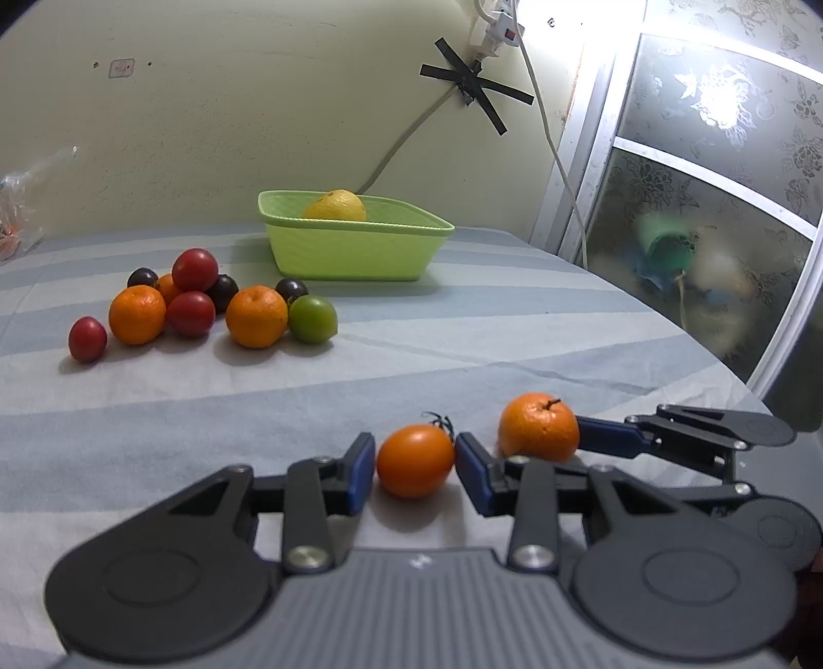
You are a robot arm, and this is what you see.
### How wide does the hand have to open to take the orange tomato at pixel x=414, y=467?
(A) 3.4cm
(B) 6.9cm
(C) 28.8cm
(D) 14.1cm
(A) 3.4cm

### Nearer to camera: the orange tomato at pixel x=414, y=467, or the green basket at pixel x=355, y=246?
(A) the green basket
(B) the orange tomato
(B) the orange tomato

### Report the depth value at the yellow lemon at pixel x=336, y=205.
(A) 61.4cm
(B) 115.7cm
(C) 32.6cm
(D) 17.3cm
(C) 32.6cm

